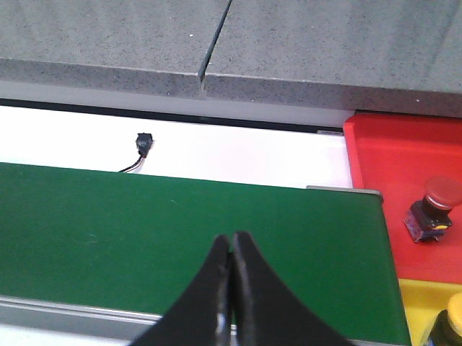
**Question:** Can you tell me whether moving the gripper 80 millimeters forward would leave its fingertips short of the yellow button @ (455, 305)?
Options: Yes | No
**Answer:** Yes

**Question:** Is the yellow button to the right of the robot's fingers?
Options: Yes | No
**Answer:** Yes

**Question:** Which way — left or right — should the gripper slide to line up with the yellow tray @ (426, 298)?
Options: right | left
**Answer:** right

